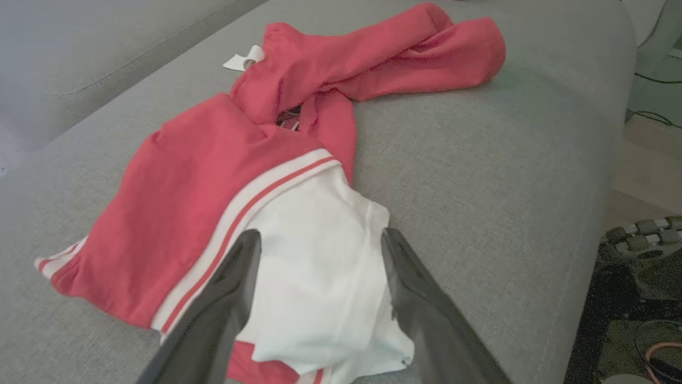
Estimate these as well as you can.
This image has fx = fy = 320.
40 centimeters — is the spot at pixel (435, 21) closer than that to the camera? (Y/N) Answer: Y
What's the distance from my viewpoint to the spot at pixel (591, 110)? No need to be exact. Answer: 29 centimeters
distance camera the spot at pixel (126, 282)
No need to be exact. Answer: 17 centimeters
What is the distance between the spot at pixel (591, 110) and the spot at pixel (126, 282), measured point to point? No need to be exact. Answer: 38 centimeters
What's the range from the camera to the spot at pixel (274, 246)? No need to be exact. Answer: 16 centimeters
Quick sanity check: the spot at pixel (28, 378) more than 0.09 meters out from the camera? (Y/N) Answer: Y
